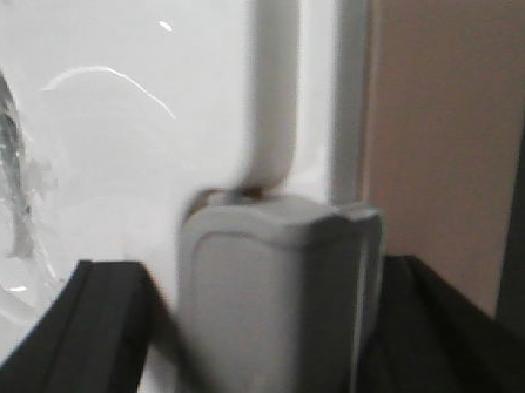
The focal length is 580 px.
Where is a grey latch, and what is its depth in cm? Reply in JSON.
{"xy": [280, 270], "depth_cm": 7.7}
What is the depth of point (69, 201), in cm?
13.0
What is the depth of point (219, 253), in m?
0.085
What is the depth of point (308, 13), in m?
0.082
